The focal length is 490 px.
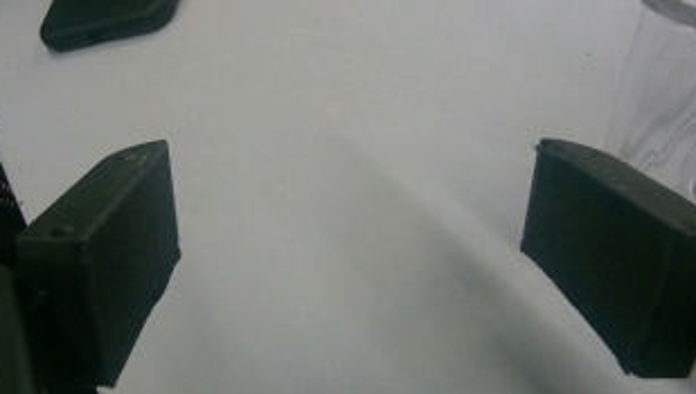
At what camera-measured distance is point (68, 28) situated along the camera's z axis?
23.1 cm

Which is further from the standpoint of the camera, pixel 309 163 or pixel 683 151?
pixel 309 163

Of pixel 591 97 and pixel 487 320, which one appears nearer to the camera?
pixel 487 320

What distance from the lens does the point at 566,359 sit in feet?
0.401

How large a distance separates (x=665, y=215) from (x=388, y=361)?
81 mm

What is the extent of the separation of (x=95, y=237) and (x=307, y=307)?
0.281ft

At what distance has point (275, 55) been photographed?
199 mm

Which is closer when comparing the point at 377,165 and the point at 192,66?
the point at 377,165

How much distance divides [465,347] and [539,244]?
4.2 cm

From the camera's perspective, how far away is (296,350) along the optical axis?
0.140 metres

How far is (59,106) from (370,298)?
0.583ft

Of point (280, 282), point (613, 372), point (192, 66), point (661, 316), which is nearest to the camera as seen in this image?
point (661, 316)

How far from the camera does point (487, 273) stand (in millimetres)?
137

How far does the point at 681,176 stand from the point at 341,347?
0.102 metres

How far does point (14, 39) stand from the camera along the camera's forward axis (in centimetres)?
26.0

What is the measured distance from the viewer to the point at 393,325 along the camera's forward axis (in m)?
0.136

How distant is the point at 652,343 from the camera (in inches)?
2.92

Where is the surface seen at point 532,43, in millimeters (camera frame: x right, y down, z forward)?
(63, -52, 169)

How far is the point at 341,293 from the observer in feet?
0.474

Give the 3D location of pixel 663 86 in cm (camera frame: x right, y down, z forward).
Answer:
(9.3, -3.3, 14.9)

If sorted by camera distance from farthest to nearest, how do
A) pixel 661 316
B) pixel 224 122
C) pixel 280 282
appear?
pixel 224 122 → pixel 280 282 → pixel 661 316

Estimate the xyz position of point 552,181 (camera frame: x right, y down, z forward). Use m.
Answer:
(0.038, -0.003, 0.094)
